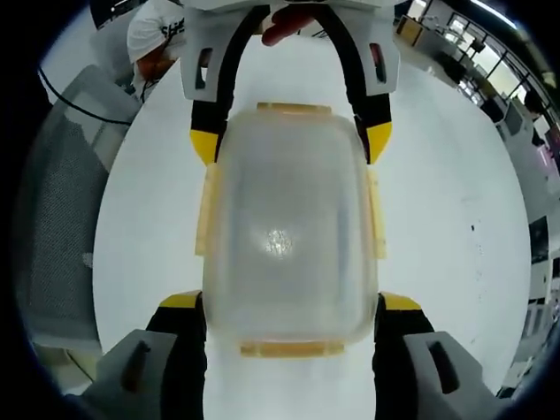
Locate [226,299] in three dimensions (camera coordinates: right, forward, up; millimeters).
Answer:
(-33, 103, -55)

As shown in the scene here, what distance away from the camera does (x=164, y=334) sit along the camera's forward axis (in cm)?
5.5

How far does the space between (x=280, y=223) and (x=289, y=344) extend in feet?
0.256

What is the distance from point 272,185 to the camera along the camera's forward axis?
4.88 inches

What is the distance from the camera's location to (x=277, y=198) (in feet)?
0.399

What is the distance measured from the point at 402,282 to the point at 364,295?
0.335ft

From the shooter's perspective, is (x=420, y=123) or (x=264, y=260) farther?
(x=420, y=123)

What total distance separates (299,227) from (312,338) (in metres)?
0.071

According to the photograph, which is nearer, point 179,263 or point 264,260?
point 264,260

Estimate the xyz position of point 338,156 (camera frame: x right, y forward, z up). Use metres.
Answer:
(0.042, 0.129, 0.040)

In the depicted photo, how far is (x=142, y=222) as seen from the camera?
18.0 cm

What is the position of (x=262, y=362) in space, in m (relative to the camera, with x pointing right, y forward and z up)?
(-0.019, 0.139, -0.150)

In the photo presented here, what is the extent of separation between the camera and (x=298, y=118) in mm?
138

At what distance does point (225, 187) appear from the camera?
12.4cm

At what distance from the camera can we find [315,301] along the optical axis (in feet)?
0.336

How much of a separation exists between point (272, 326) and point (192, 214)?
0.139 metres

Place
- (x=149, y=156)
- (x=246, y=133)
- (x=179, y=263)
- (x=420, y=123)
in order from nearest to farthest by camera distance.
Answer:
1. (x=246, y=133)
2. (x=179, y=263)
3. (x=149, y=156)
4. (x=420, y=123)

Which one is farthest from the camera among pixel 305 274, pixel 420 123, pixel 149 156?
pixel 420 123

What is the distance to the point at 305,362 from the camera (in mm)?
139

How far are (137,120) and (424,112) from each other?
0.537 meters

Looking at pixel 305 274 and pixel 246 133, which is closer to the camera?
pixel 305 274

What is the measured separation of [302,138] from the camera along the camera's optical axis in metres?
0.133

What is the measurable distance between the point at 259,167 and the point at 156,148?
18.9cm
